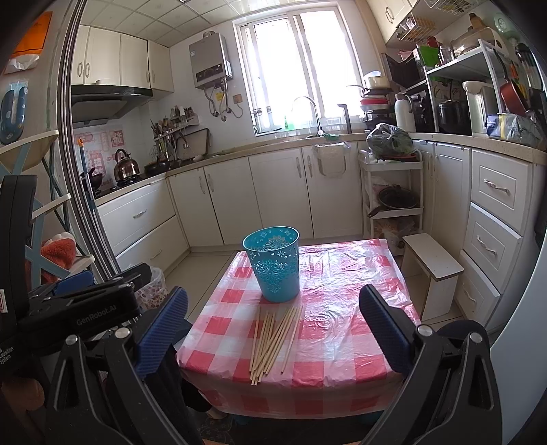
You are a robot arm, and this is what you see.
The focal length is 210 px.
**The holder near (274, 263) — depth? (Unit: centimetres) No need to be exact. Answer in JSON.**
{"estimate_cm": 45}

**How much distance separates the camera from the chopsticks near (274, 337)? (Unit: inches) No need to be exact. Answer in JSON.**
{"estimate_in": 16}

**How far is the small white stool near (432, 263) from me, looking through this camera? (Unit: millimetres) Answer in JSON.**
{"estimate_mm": 703}

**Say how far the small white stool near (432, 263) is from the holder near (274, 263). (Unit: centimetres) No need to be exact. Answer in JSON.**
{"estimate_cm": 73}

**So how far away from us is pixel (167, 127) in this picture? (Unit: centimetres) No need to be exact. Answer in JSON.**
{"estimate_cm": 181}

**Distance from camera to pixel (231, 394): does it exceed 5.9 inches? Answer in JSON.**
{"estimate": true}

